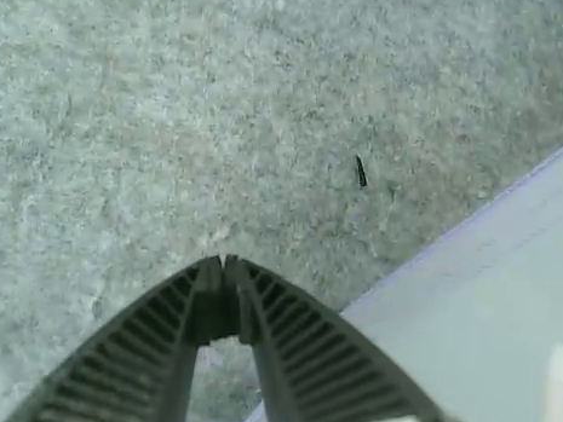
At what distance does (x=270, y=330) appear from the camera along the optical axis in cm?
10.2

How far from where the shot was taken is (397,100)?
0.221 m

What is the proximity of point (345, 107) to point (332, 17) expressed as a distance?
0.035 meters

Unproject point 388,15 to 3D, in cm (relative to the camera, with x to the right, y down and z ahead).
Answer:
(4.2, -7.7, 21.5)

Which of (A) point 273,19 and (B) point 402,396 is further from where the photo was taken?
(A) point 273,19

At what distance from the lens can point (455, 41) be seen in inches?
8.83

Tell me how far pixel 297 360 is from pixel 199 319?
0.027 metres

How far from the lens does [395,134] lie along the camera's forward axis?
222mm

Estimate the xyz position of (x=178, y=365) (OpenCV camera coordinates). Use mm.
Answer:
(-18, 27, 97)

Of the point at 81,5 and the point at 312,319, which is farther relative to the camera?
the point at 81,5

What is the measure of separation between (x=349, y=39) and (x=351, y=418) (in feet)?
0.535

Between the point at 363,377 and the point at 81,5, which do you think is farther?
the point at 81,5

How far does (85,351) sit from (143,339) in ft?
0.033

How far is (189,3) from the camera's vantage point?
0.628ft

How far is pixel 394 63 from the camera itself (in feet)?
0.716

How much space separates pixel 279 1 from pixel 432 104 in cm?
7.5

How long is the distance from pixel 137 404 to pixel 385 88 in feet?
0.553

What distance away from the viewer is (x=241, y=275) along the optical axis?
0.121 m

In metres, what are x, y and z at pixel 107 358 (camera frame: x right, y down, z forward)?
(-0.029, 0.024, 0.092)

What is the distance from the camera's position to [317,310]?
0.106m

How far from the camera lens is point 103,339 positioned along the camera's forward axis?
96 millimetres
